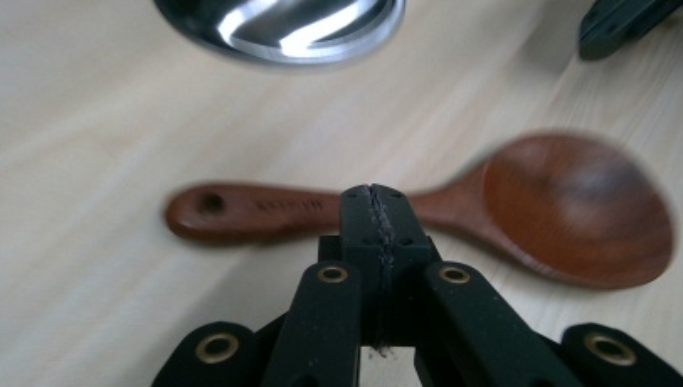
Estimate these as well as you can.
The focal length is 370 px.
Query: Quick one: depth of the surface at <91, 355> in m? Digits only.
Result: 0.118
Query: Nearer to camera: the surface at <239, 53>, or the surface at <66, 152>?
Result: surface at <66, 152>
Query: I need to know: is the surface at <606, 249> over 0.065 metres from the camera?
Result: Yes
